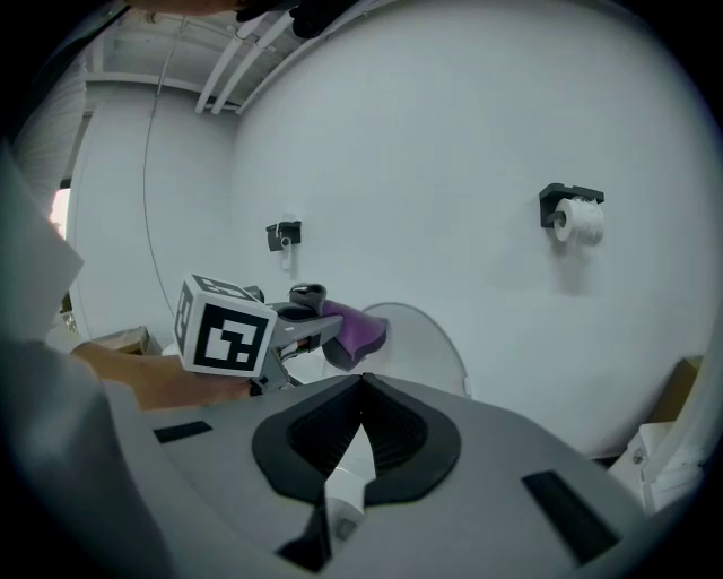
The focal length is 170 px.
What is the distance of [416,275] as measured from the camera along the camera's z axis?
54.1cm

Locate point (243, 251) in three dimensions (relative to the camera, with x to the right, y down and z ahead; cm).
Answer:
(-96.7, -33.0, 121.8)

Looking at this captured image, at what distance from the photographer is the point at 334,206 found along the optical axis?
2.174ft

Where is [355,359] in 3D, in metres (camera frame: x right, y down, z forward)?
(-0.010, 0.107, 0.261)

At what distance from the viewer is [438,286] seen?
1.667 ft

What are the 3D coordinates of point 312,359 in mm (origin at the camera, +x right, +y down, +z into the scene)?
(-285, 391, 933)

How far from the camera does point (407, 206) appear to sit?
51.2 cm

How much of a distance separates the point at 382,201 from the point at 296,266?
0.55m

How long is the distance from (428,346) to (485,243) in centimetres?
35.4

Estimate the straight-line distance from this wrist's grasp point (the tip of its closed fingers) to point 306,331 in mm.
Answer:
94

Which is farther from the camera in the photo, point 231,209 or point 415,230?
point 231,209

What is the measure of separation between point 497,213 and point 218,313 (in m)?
0.61

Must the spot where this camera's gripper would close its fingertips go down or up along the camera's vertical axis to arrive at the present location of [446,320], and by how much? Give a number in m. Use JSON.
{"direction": "down", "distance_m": 0.040}

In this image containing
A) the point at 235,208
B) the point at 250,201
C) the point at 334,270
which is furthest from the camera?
the point at 235,208

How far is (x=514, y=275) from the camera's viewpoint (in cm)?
38.3

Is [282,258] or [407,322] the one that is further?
[282,258]

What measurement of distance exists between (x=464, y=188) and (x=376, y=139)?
373mm

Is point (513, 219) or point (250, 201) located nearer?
point (513, 219)

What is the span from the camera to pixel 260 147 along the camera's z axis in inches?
36.05

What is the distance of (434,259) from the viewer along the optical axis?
50.0cm

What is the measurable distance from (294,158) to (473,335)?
3.761ft

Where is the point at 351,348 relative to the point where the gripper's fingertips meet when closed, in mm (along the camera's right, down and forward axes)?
(-8, 34, 145)

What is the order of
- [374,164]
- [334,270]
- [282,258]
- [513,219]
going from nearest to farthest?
[513,219], [374,164], [334,270], [282,258]

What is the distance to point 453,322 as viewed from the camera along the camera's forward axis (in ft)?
1.64

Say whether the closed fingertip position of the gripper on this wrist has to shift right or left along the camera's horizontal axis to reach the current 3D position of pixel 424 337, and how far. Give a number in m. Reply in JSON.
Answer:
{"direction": "right", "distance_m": 0.118}

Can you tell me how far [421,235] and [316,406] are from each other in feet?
1.77

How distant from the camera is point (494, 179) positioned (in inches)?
14.06
